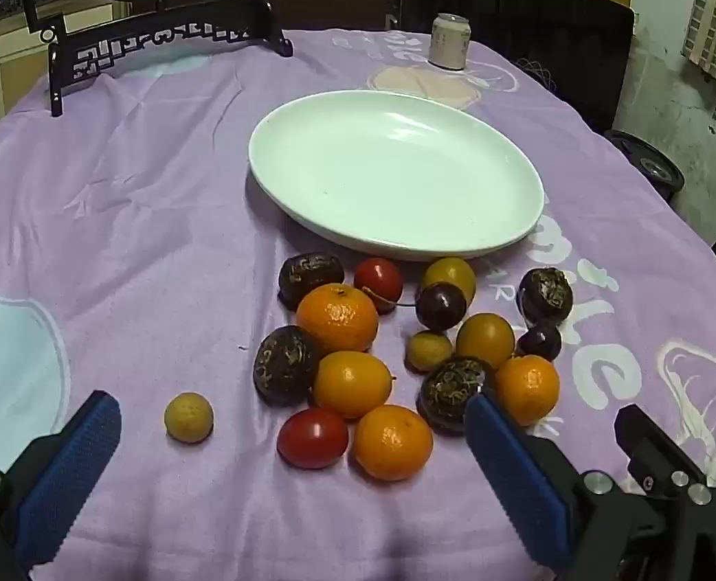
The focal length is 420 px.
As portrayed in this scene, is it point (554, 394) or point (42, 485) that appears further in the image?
point (554, 394)

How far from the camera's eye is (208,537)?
156mm

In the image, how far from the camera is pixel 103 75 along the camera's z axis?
490mm

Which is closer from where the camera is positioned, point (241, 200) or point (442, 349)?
point (442, 349)

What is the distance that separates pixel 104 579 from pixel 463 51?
762 mm

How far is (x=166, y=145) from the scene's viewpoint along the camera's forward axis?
1.205ft

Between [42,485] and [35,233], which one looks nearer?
[42,485]

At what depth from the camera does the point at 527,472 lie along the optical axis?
0.265 ft

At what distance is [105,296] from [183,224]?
0.280 feet

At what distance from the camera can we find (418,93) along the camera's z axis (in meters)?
0.519

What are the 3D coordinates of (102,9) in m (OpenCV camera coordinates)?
(-0.731, -0.850, 0.886)

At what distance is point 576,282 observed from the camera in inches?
12.08

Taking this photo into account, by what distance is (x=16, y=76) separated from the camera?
909mm

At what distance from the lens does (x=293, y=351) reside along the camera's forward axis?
0.203 metres

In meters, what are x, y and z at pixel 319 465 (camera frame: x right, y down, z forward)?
(-0.016, 0.082, 0.185)

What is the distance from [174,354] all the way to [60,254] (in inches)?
5.39

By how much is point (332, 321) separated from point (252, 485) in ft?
0.305

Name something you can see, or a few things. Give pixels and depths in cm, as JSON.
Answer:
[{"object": "bare white plate", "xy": [394, 174], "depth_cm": 36.5}]
